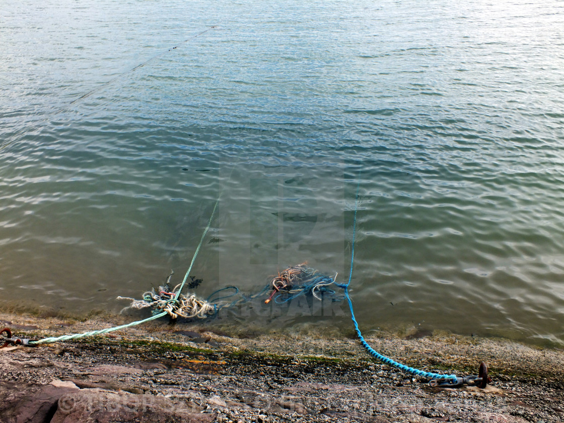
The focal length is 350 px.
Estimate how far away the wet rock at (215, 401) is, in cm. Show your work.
Edge pixels: (207, 400), (226, 404)
Physical size ≈ 15.5 cm
Size in pixels = √((226 − 207)² + (404 − 400)²) = 19 px
Distance = focal length × physical size / size in pixels = 350 × 15.5 / 19 = 285.5 cm
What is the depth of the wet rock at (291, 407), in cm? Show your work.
Edge pixels: (271, 407), (307, 410)
Physical size ≈ 28.0 cm
Size in pixels = √((307 − 271)² + (410 − 407)²) = 36 px
Distance = focal length × physical size / size in pixels = 350 × 28.0 / 36 = 272.2 cm
